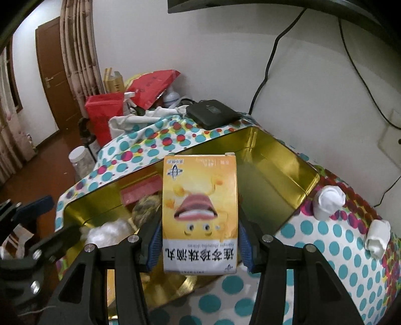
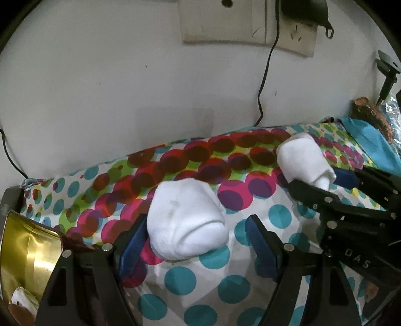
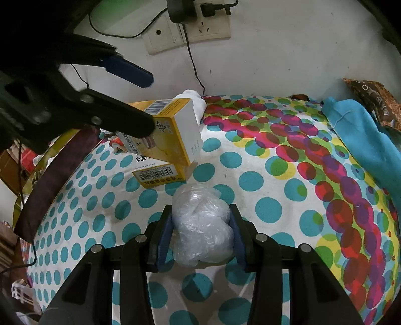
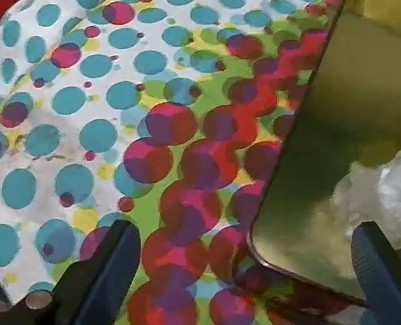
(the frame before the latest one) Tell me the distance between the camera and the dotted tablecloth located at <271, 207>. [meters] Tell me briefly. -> That's 0.119 metres.
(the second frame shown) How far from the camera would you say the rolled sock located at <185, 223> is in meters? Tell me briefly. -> Somewhere near 0.085 metres.
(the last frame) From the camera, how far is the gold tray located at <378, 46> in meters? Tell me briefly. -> It's about 0.274 metres away.
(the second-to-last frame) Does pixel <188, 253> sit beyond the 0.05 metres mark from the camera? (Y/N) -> Y
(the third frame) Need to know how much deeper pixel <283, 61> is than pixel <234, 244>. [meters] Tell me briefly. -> The gap is 0.098 metres.
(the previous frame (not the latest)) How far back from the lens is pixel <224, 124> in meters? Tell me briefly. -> The depth is 0.208 metres.
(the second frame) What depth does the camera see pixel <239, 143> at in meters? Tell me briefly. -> I'd estimate 0.179 metres.
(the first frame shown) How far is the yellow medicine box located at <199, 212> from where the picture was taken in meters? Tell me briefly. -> 0.095 metres from the camera.
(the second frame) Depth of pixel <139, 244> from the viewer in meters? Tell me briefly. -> Roughly 0.089 metres from the viewpoint.
